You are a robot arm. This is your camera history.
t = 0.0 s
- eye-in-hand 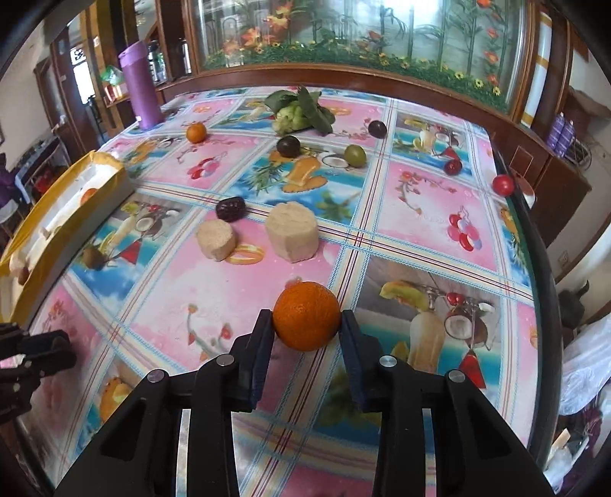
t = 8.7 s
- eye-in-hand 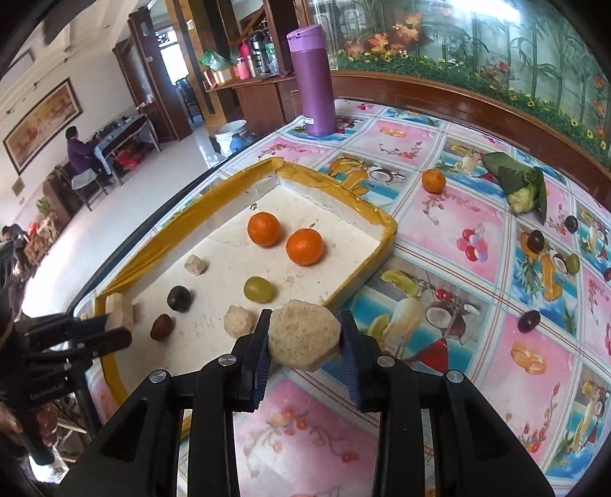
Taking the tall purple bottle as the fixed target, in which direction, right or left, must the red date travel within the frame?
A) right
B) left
A)
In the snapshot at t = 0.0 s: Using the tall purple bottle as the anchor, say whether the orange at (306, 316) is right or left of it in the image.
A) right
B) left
A)
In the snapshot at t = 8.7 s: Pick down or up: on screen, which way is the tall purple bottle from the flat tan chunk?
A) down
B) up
B)
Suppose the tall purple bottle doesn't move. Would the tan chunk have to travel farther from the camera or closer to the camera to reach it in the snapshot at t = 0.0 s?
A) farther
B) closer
A)
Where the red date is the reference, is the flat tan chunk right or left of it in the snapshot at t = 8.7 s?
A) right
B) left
A)
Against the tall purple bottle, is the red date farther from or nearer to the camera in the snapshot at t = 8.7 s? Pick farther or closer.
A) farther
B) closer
B)
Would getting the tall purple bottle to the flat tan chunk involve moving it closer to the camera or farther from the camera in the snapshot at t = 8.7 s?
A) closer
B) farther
A)
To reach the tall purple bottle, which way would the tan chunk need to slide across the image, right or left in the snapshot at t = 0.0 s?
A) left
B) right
A)
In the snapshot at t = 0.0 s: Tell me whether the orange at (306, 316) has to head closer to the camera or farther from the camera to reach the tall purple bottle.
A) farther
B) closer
A)
